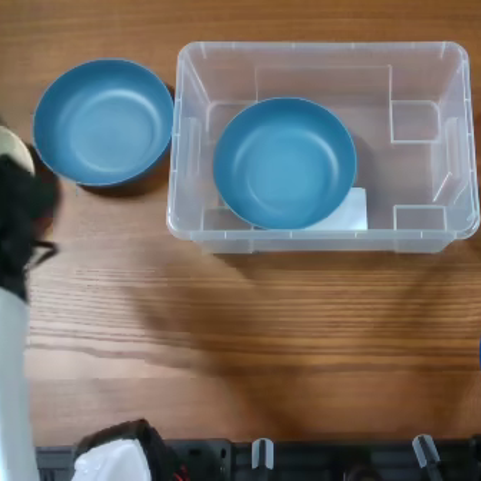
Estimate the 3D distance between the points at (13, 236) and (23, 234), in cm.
2.1
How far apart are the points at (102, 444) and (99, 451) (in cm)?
1.0
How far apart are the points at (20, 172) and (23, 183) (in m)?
0.011
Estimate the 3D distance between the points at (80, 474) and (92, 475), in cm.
2.1
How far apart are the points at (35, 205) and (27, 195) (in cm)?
1.2
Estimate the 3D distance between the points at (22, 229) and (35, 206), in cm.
14.7
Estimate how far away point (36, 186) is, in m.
0.633
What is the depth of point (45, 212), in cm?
64.1
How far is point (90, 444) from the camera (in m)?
0.676
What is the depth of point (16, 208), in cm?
54.7
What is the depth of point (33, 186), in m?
0.632
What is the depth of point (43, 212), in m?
0.641
